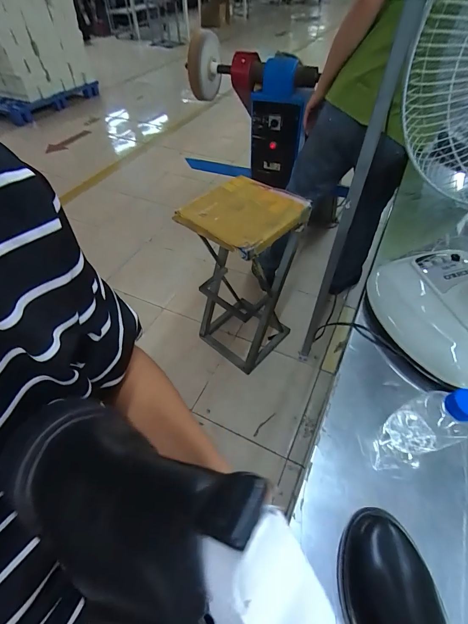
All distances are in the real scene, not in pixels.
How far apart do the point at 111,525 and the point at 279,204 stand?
0.90 metres

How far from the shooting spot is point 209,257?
173.8 centimetres

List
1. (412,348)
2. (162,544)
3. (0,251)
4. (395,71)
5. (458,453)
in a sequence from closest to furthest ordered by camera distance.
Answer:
(162,544) → (0,251) → (458,453) → (412,348) → (395,71)

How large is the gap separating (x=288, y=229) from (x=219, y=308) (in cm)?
57.1

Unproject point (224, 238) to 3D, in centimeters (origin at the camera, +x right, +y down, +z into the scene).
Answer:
(-2.6, -19.7, 84.4)

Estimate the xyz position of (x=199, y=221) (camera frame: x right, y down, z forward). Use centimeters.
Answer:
(-9.8, -25.6, 89.3)

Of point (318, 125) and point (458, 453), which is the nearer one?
point (458, 453)

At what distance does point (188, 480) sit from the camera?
139 mm

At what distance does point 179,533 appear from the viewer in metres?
0.14

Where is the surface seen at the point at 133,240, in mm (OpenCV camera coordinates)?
(-663, -473, 2074)

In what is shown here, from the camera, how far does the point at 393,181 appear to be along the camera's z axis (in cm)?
109.0

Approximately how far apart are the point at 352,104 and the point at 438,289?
80.9 cm

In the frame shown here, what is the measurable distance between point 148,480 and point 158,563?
1.27 inches

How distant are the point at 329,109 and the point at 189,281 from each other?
1094 millimetres

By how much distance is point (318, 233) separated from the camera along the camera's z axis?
183.1 cm

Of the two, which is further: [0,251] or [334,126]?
[334,126]

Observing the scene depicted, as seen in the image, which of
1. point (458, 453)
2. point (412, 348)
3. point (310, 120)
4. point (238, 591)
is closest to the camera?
point (238, 591)

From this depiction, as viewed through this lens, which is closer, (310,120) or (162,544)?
(162,544)

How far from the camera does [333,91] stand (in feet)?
3.26

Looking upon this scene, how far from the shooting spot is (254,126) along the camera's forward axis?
4.535 feet

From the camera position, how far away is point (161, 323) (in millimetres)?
1532

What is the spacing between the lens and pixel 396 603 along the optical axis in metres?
0.26

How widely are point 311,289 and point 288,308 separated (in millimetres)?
159
